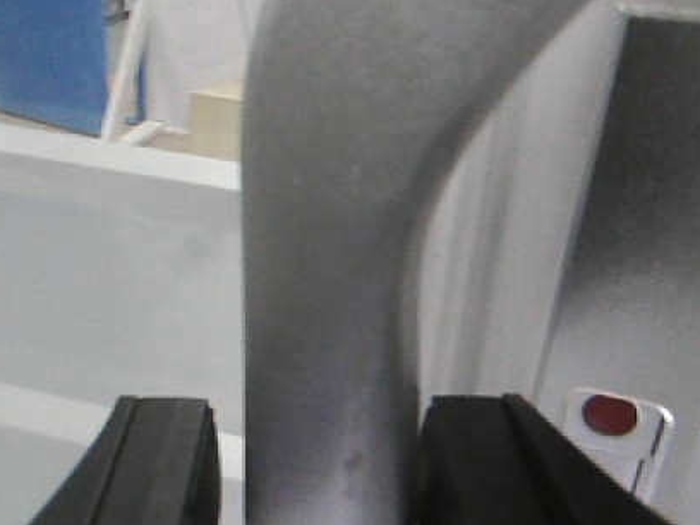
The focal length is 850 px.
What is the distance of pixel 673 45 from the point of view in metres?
0.156

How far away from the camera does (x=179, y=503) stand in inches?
3.26

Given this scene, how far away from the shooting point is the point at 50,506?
0.275 ft

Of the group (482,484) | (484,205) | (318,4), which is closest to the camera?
(318,4)

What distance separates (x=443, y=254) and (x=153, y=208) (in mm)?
66

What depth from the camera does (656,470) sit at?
0.199 m

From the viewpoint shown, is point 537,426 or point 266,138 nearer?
point 266,138

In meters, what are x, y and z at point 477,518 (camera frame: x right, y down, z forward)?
(0.012, 0.024, 0.083)

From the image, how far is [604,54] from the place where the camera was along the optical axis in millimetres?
161

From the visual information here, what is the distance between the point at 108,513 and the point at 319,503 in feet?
0.080

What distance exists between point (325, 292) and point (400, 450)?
0.024 meters

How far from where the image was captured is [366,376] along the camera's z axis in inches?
3.49

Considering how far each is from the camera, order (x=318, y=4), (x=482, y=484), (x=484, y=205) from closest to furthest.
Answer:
(x=318, y=4)
(x=482, y=484)
(x=484, y=205)

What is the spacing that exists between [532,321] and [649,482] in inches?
1.87

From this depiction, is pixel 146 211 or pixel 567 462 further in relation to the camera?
pixel 146 211

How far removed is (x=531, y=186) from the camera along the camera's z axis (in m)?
0.178

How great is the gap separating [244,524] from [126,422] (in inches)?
0.79

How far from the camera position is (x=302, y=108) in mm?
72

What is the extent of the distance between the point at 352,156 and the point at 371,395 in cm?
2.9

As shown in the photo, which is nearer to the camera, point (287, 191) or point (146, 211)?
point (287, 191)

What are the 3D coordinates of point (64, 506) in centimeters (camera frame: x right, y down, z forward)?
(-2.8, 2.4, 8.3)

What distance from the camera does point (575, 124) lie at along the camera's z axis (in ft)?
0.550

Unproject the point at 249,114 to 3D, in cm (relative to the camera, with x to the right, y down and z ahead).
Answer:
(-0.9, -1.3, 7.6)
